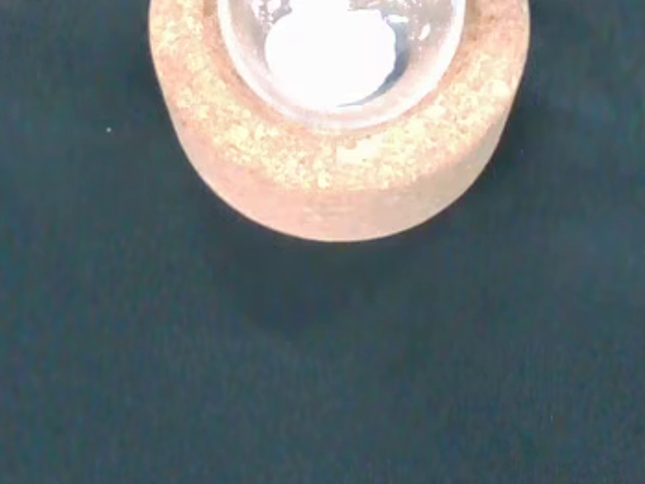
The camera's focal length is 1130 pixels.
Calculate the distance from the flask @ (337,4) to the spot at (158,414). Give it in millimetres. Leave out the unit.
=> 92
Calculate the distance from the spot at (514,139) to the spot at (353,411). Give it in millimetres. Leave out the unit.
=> 72
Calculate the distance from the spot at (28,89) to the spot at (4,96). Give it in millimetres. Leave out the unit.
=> 6
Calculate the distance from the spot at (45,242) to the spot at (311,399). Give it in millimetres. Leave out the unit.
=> 68
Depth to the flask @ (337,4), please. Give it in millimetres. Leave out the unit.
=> 219
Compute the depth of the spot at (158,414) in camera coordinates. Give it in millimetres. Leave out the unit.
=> 237
